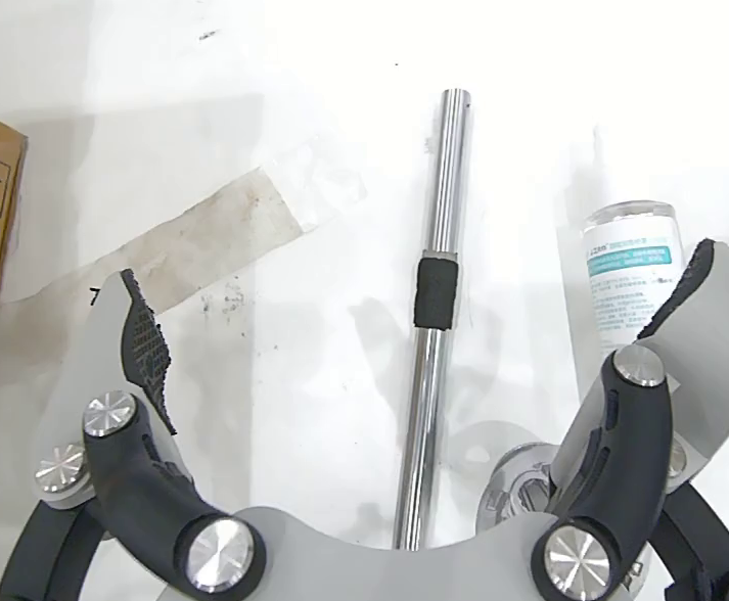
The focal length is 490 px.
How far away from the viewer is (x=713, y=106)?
22.2cm

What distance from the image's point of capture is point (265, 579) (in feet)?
0.210

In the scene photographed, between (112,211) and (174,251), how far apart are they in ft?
0.154

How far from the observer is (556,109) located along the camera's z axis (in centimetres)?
24.0

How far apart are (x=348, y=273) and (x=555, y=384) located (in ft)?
0.371

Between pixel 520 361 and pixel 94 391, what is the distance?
18.0 cm

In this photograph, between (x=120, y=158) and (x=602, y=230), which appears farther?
(x=120, y=158)

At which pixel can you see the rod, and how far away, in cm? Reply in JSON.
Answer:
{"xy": [447, 182], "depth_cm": 24.6}

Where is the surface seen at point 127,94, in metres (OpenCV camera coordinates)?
(-0.146, -0.122, 0.293)

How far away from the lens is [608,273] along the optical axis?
19.7 centimetres

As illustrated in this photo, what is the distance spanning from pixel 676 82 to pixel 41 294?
1.179ft

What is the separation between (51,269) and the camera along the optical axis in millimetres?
285

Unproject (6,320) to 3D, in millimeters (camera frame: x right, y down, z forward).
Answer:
(-194, 11, 283)

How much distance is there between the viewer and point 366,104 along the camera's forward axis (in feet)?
0.859

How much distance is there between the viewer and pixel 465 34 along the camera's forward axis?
25.5 centimetres

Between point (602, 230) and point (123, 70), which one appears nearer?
point (602, 230)

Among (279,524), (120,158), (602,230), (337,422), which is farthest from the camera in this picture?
(120,158)

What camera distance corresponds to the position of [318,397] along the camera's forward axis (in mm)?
247
